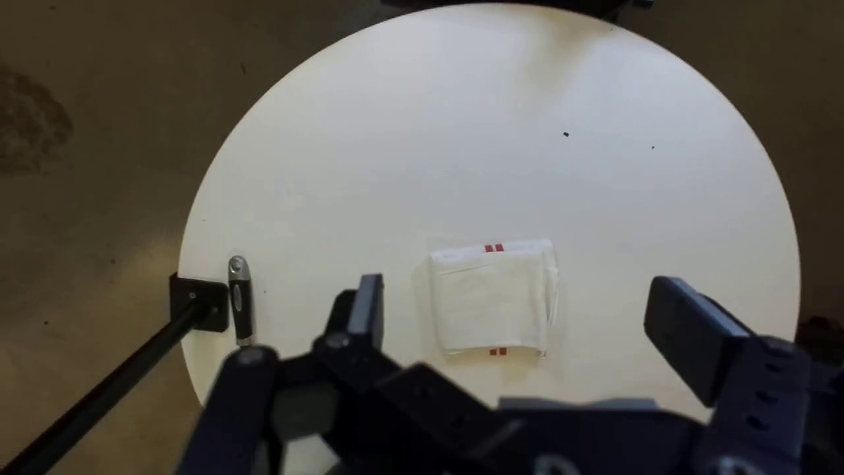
Operator: Is the white cloth's width under 13 cm? Yes or no?
Robot: no
